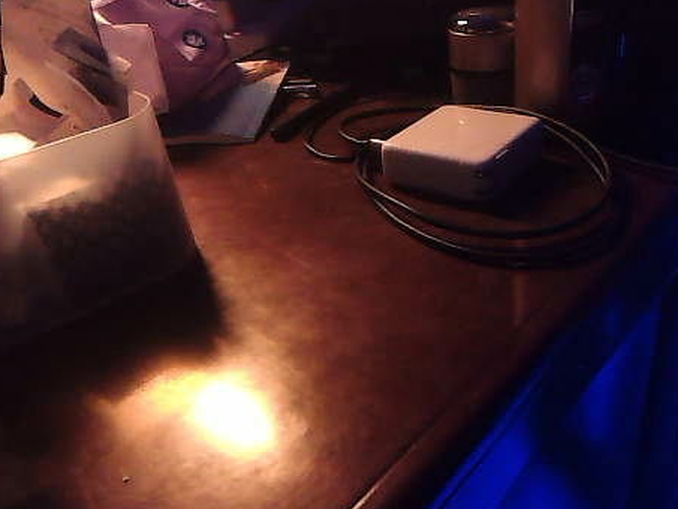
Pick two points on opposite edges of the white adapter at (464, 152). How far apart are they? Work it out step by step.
True span ≈ 9.4 cm
Edges: (384, 142), (532, 162)
Span in the image = √((532 - 384)² + (162 - 142)²) = 149 px
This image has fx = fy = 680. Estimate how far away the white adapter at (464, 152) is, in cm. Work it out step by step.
Depth = focal length · true span / span in the image = 680 · 9.4 / 149 = 42.9 cm
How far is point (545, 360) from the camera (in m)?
0.300
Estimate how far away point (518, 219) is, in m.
0.389
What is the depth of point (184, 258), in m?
0.373
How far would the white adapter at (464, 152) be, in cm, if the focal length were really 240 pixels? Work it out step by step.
Depth = focal length · true span / span in the image = 240 · 9.4 / 149 = 15.1 cm
